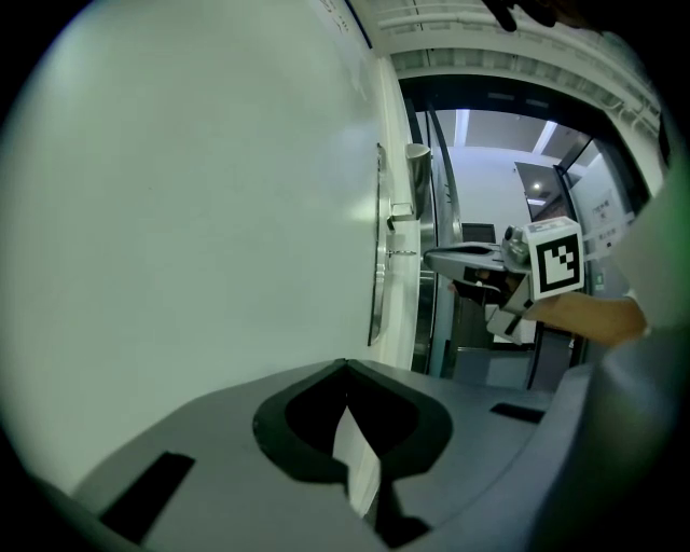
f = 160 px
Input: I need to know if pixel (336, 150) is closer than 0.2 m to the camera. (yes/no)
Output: Yes
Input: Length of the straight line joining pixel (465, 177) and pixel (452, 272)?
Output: About 4.171 m.
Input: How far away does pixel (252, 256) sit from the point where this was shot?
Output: Estimated at 0.063 m.
